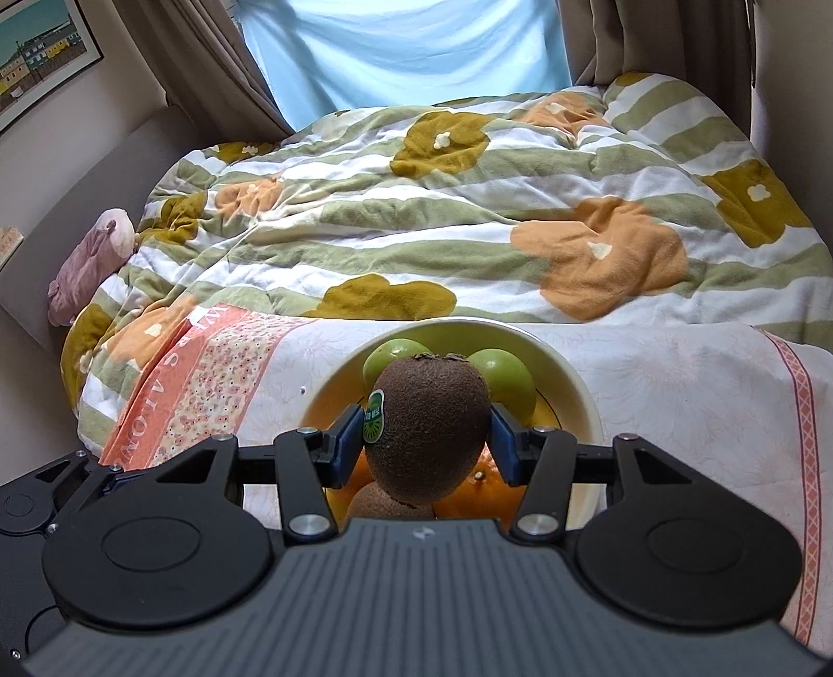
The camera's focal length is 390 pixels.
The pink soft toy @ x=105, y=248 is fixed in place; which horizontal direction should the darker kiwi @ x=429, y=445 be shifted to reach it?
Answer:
left
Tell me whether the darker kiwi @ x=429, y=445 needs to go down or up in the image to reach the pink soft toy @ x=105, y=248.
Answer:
up
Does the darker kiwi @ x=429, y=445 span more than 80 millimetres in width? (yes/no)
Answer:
no
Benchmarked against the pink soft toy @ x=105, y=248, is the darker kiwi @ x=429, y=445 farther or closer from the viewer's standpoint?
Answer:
closer
